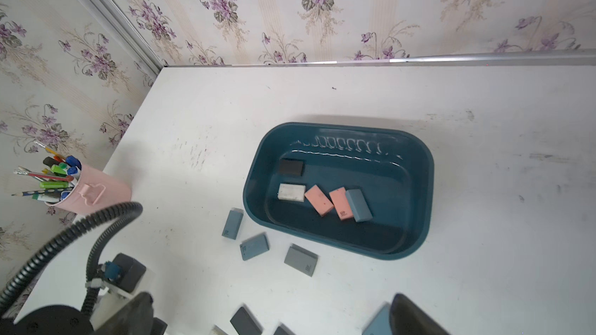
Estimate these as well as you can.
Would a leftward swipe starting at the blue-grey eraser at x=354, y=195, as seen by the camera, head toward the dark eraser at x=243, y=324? yes
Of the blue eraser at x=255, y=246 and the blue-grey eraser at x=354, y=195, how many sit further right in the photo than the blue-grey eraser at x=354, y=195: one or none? none
